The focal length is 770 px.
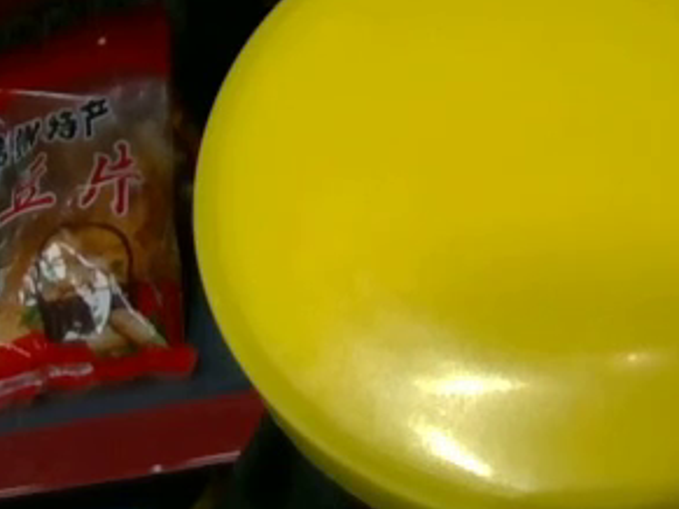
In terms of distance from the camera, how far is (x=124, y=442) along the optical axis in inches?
18.62

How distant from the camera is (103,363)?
0.489 metres

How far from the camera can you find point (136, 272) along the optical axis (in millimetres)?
496

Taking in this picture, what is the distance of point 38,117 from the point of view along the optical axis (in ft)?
1.859

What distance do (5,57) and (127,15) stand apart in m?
0.092

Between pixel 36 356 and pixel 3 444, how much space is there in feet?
0.186

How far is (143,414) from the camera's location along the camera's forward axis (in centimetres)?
46.7

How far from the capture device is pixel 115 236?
1.647 ft

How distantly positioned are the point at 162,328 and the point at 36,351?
8.3 cm

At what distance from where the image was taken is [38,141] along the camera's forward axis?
55.7 cm

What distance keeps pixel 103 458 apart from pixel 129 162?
0.613 feet

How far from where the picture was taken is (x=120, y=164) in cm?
52.5

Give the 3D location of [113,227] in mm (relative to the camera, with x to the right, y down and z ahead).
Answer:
(-137, -15, 505)

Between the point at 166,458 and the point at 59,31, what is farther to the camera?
the point at 59,31

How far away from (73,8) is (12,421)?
0.307 m

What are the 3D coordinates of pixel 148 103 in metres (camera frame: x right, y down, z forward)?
(-0.126, -0.100, 0.557)

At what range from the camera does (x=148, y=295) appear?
1.610 ft

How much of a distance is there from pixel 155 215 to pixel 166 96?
0.318 ft

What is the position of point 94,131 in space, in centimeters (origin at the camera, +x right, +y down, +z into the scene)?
(-15.7, -7.9, 54.4)
